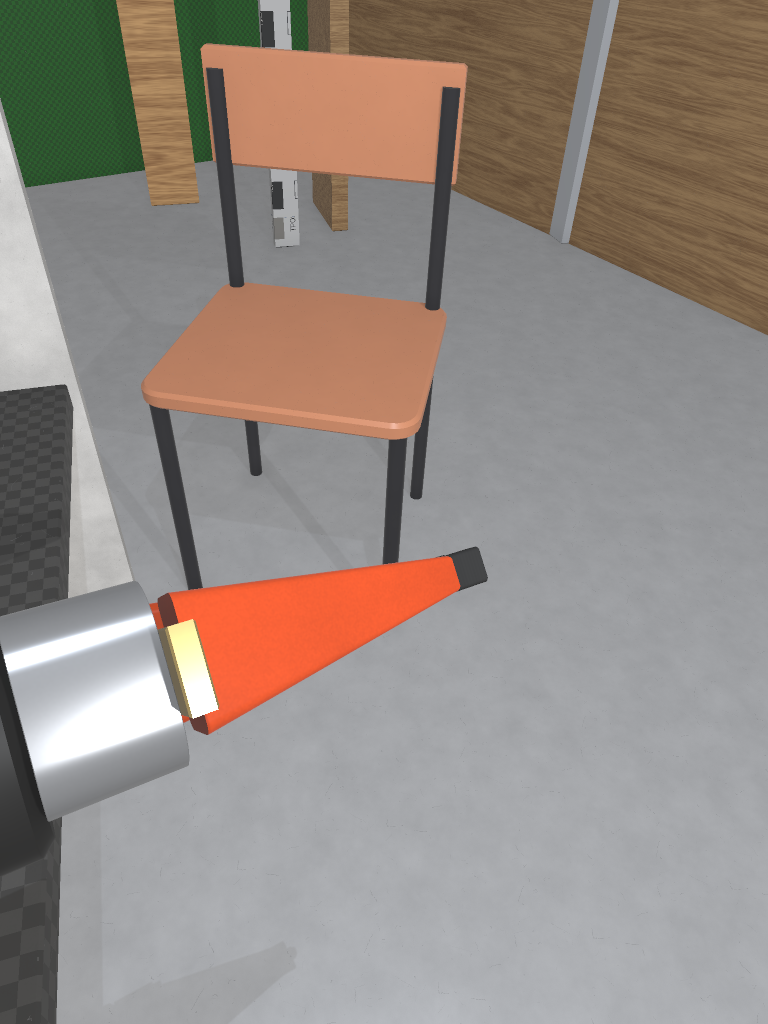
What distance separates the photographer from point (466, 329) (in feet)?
7.43

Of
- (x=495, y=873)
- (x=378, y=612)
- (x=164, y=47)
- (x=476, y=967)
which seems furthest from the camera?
(x=164, y=47)

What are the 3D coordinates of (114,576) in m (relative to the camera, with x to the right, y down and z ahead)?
(-0.341, 0.082, 0.906)

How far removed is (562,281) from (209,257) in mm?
1282

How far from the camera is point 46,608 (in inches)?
5.63

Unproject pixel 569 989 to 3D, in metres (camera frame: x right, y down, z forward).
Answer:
(0.237, 0.610, 0.915)

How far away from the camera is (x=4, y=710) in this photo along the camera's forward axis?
0.442 ft

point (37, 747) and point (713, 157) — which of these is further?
point (713, 157)

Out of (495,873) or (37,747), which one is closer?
(37,747)

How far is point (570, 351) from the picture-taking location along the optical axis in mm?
2181

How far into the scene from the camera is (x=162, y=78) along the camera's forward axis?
2710mm

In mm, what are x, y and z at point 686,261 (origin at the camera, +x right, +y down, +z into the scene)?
(1037, -859, 2454)

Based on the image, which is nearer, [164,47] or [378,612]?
[378,612]

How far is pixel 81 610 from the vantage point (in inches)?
5.61

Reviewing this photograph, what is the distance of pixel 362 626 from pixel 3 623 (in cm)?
8.1

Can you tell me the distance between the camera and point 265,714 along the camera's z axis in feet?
3.93

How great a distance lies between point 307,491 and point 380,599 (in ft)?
4.80

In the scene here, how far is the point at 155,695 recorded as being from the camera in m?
0.14

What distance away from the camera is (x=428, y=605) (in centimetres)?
19.5

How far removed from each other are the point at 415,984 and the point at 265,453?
1160 mm

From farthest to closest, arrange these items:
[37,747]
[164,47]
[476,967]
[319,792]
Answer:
[164,47] → [319,792] → [476,967] → [37,747]

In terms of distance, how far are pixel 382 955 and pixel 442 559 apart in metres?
0.93

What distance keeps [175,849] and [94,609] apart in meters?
1.03
